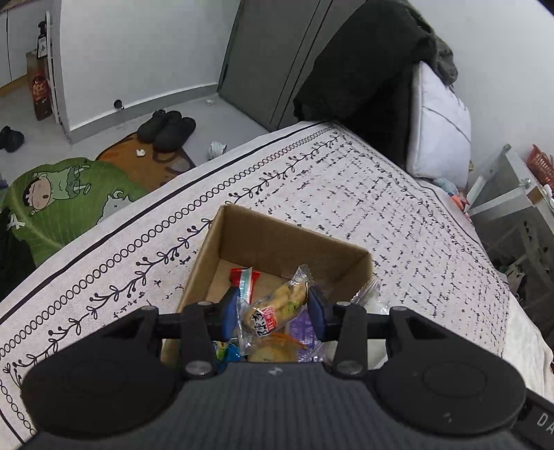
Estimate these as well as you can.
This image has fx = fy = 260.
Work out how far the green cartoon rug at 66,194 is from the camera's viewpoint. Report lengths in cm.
71.9
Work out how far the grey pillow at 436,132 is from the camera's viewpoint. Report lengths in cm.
47.6
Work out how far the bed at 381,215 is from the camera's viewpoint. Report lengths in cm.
42.1
